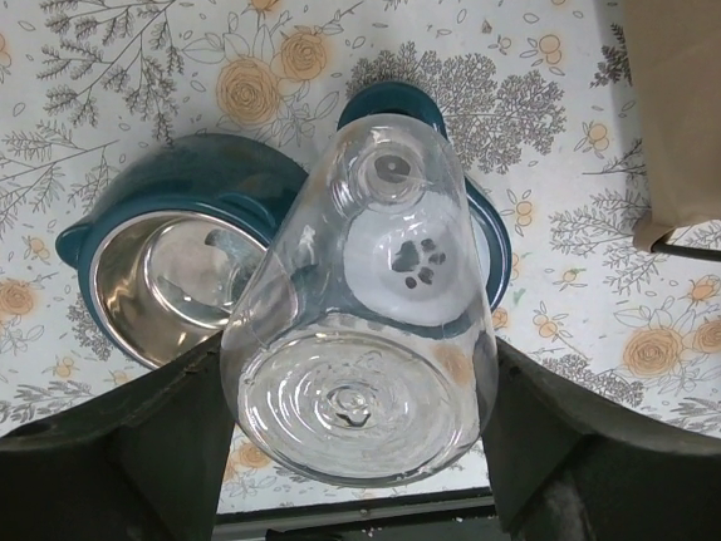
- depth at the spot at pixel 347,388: 10 centimeters.
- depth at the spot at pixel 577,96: 29 centimeters.
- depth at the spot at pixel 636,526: 6 centimeters.
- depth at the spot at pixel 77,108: 31 centimeters.
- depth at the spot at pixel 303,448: 11 centimeters.
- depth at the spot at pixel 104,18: 29 centimeters.
